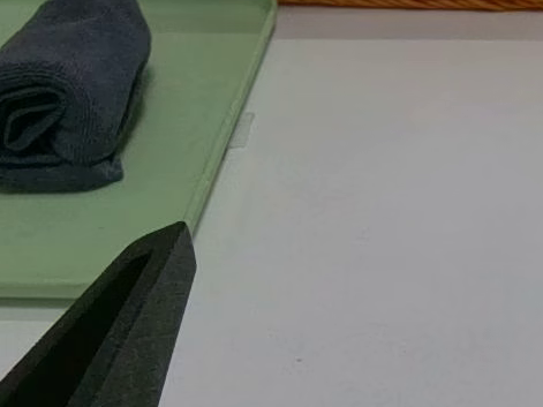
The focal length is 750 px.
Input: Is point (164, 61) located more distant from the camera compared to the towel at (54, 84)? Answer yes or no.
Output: Yes.
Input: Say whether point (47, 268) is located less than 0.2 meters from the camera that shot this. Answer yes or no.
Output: No.
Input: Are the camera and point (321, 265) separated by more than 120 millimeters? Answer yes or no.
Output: Yes.
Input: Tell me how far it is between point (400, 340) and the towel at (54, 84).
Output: 16.6 centimeters.
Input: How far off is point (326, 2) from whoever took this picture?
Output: 46.7 centimeters.
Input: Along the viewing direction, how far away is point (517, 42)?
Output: 41.1 centimeters.
